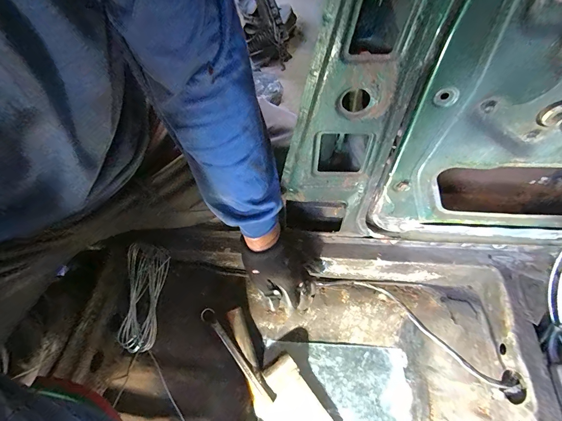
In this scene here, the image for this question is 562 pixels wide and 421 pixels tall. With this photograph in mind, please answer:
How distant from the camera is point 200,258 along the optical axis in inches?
24.45

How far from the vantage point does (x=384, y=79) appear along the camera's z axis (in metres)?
0.29

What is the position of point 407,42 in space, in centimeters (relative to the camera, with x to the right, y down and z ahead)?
(10.9, -14.5, 26.5)

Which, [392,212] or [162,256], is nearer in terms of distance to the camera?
[392,212]

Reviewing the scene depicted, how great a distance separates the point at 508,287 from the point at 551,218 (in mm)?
137

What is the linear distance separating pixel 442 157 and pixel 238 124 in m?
0.25

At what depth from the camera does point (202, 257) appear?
24.43 inches

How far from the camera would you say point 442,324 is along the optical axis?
0.59m

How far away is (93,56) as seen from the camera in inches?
9.55

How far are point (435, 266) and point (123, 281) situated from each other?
0.59 meters

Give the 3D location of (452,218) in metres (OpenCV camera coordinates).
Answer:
(0.282, 0.013, 0.507)

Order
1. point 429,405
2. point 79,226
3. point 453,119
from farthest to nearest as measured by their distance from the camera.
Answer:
1. point 429,405
2. point 79,226
3. point 453,119

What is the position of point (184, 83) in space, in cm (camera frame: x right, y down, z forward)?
(-10.2, -13.6, 32.8)

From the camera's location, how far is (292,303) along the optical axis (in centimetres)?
51.5

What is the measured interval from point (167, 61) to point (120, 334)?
1.611 ft

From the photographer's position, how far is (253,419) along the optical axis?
561 mm

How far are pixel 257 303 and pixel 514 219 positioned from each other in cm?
47.8

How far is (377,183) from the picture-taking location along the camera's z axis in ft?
1.46

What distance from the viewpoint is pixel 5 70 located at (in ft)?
0.64

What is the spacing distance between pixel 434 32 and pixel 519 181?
17.02 inches

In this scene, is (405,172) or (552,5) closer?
(552,5)

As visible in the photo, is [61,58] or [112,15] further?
[112,15]

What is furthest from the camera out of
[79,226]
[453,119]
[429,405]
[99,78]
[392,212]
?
[429,405]
